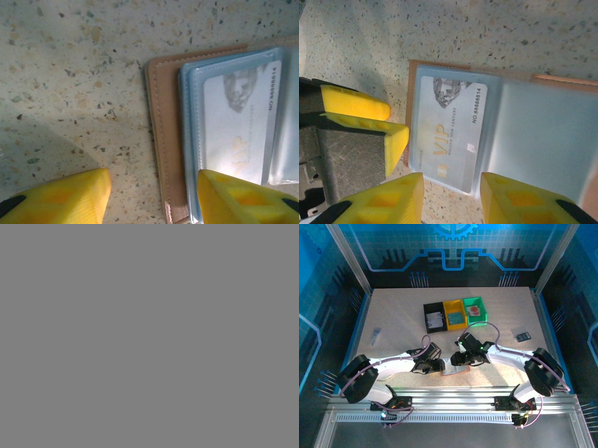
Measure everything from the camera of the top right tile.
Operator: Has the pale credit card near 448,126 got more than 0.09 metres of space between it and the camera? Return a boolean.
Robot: true
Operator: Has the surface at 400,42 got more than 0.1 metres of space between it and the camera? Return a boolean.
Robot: true
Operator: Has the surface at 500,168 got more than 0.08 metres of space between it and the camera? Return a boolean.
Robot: true
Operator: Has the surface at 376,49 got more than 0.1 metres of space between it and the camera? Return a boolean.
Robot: true
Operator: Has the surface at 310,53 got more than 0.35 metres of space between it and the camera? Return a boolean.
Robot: false
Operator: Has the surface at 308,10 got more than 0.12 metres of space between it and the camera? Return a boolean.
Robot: true
